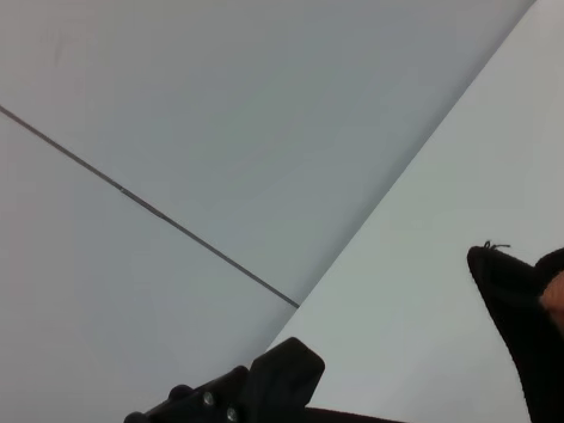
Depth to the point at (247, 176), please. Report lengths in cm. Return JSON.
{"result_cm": 68.0}
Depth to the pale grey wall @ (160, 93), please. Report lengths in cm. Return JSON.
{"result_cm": 63.7}
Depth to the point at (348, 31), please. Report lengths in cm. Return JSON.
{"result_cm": 67.2}
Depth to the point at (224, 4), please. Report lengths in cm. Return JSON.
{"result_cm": 63.2}
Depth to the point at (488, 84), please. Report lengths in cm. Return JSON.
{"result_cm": 68.7}
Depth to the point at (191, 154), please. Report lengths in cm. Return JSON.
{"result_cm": 66.0}
